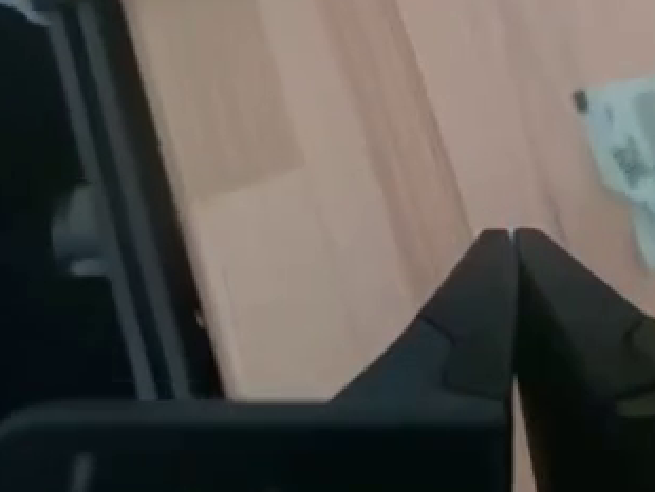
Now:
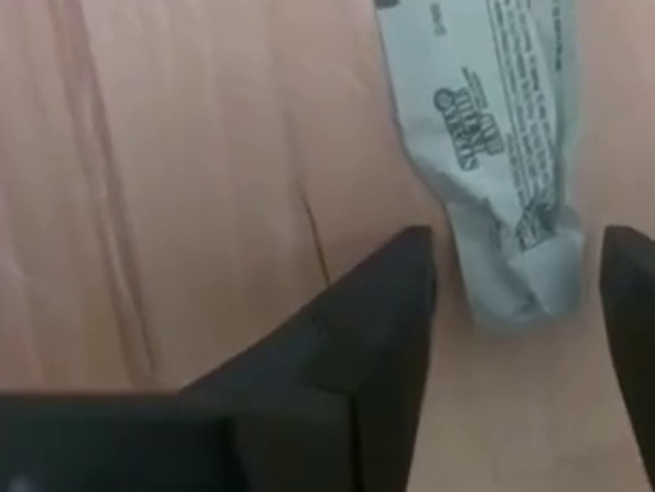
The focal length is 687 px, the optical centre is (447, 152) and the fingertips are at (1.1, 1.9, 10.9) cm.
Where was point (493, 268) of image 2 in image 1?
[654, 239]
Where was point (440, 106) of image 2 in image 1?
[616, 158]
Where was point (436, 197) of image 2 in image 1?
[621, 206]
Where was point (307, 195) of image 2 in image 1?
[560, 223]
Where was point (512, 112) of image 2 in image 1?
[653, 156]
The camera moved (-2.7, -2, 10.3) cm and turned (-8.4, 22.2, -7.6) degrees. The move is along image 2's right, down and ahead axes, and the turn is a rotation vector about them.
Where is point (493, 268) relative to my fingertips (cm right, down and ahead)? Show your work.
In image 1: (654, 239)
Lens distortion: small
Without the rotation = (654, 239) rotated by (8.4, -22.2, 7.6) degrees = (375, 144)
Shift in y = 144 − 268 = -124 px
Pixels from centre = 144 − 152 = -8 px
Depth = (focal length × move down − pixels from centre × move ahead) / shift = (687 × (-2) − (-8) × 10.3) / (-124) = (-1374 − (-82.4)) / (-124) = -1291.6 / (-124) = 10.4 cm
Right of the camera = (x − centre x) × depth / focal length = (493 − 447) × 10.4 / 687 = 0.7 cm
Down from the camera = (y − centre y) × depth / focal length = (268 − 152) × 10.4 / 687 = 1.8 cm
Offset = (right, down, depth) − fingertips = (0.7, 1.8, 10.4) − (1.1, 1.9, 10.9) = (-0.4, -0.1, -0.5) cm
Between the fingers? yes
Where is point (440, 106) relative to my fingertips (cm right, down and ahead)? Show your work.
In image 1: (616, 158)
Lens distortion: small
Without the rotation = (616, 158) rotated by (8.4, -22.2, 7.6) degrees = (351, 61)
Shift in x = 351 − 440 = -89 px
Pixels from centre = 351 − 447 = -96 px
Depth = (focal length × move right − pixels from centre × move ahead) / shift = (687 × (-2.7) − (-96) × 10.3) / (-89) = (-1854.9 − (-988.8)) / (-89) = -866.1 / (-89) = 9.7 cm
Right of the camera = (x − centre x) × depth / focal length = (440 − 447) × 9.7 / 687 = -0.1 cm
Down from the camera = (y − centre y) × depth / focal length = (106 − 152) × 9.7 / 687 = -0.6 cm
Offset = (right, down, depth) − fingertips = (-0.1, -0.6, 9.7) − (1.1, 1.9, 10.9) = (-1.2, -2.5, -1.2) cm
Between the fingers? no
